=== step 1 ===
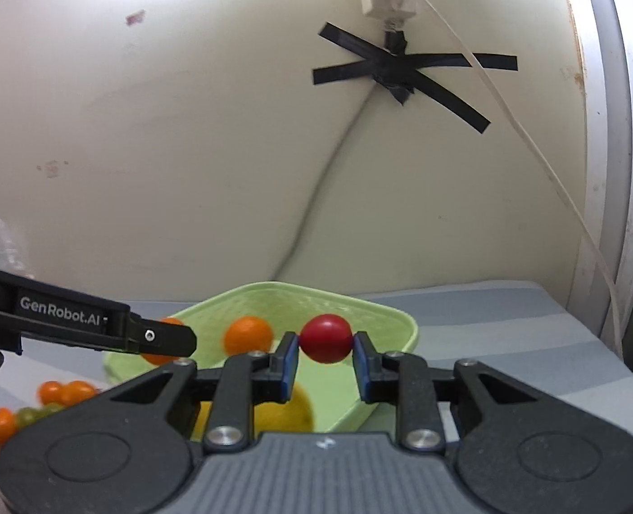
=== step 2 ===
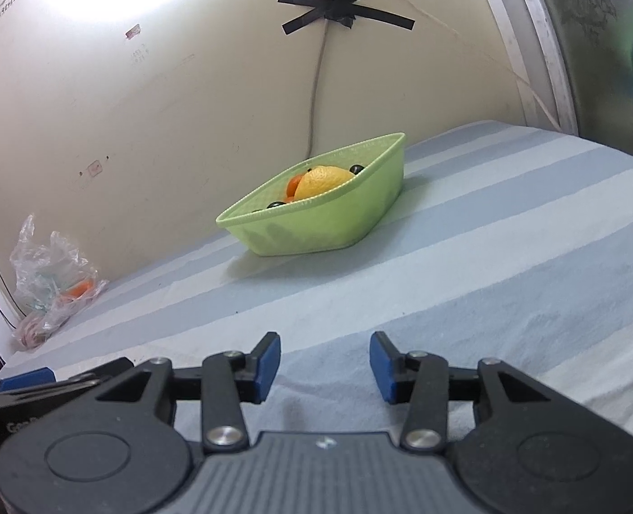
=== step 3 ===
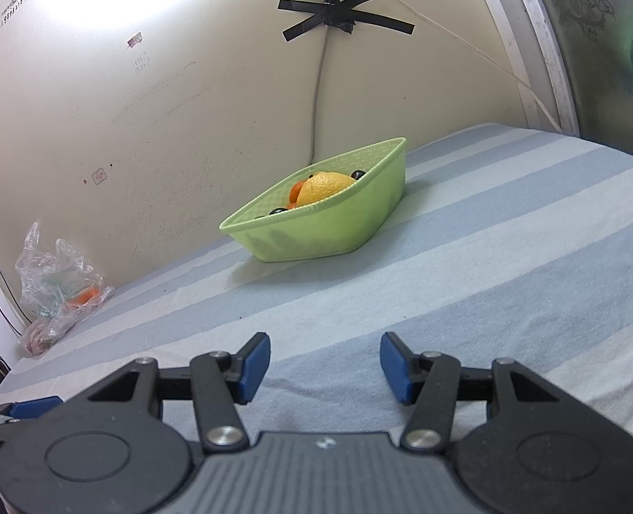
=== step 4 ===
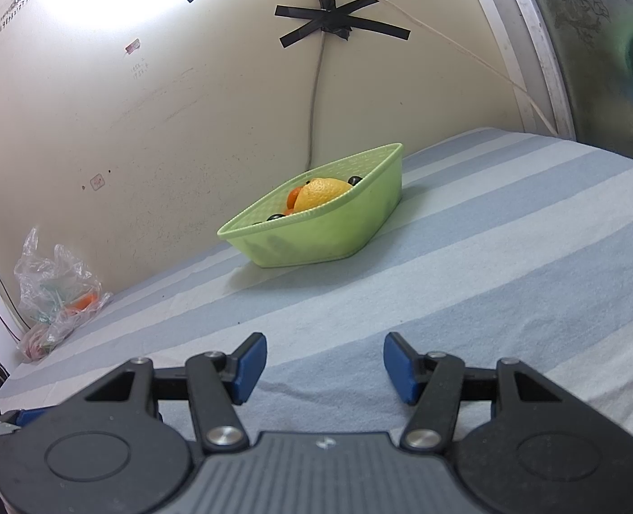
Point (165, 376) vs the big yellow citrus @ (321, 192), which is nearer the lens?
Point (165, 376)
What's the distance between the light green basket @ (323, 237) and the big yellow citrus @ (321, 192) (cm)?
Approx. 4.1 cm
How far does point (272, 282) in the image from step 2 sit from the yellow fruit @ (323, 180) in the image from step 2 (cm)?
Approx. 9.5 cm
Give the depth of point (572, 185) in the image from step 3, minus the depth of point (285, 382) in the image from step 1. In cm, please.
10.7 cm
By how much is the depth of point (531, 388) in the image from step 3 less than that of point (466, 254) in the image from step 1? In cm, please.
30.4 cm
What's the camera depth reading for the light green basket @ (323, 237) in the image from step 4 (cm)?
Approx. 26.8 cm
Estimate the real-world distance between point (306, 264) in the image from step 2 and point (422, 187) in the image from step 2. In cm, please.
Approx. 14.2 cm
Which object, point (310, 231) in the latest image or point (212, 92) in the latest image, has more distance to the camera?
Point (212, 92) in the latest image
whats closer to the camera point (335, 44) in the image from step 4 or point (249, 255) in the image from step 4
Point (249, 255) in the image from step 4
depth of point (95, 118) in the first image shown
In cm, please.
Approx. 36.0 cm
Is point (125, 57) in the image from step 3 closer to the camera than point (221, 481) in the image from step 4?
No
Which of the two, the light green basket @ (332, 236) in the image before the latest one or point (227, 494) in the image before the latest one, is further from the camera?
The light green basket @ (332, 236) in the image before the latest one
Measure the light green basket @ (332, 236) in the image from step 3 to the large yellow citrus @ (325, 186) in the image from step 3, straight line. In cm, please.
Approx. 4.3 cm
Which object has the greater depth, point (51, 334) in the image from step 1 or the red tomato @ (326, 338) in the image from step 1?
The red tomato @ (326, 338) in the image from step 1
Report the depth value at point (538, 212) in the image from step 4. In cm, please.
Approx. 20.4 cm
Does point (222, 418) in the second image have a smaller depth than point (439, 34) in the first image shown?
Yes
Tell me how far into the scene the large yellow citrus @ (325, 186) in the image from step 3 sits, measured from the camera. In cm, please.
Approx. 27.6 cm
